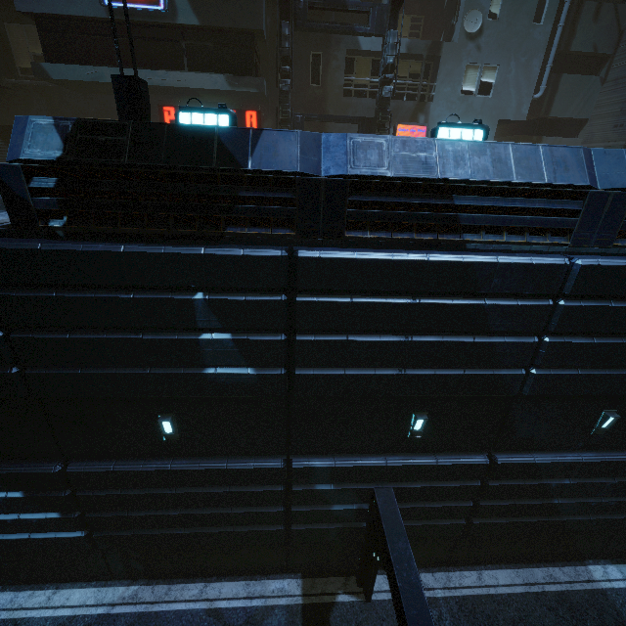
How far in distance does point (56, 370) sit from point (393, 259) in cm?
781

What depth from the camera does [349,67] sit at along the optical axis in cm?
1603

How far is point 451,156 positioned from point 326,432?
23.7 ft

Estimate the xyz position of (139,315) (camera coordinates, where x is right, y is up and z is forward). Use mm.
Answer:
(-3631, -51, 6547)

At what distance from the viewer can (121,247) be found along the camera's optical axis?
599 cm

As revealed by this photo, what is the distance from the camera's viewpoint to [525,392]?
8.11 meters

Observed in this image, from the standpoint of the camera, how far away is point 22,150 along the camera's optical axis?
5711 mm

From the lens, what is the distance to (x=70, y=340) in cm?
670

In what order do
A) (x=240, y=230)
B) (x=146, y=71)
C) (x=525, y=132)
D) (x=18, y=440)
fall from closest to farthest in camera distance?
(x=240, y=230) → (x=18, y=440) → (x=146, y=71) → (x=525, y=132)

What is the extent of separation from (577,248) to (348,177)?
5.36m

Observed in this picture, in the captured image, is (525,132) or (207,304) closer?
(207,304)

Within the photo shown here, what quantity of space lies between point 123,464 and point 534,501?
41.2ft

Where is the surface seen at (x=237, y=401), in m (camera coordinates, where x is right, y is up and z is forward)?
(-1.92, -2.24, 7.92)

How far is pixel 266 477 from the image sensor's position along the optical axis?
886 centimetres

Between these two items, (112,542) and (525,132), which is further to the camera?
(525,132)

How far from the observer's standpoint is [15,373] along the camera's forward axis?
7000mm

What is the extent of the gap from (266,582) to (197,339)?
1001 centimetres

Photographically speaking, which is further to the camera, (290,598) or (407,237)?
(290,598)

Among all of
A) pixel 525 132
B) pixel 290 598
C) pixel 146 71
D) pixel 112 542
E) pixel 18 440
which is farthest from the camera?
pixel 525 132

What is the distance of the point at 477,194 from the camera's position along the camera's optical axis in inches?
257

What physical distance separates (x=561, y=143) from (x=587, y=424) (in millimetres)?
17788

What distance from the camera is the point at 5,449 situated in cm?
815

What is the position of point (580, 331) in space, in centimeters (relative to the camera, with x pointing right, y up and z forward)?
(629, -43, 736)
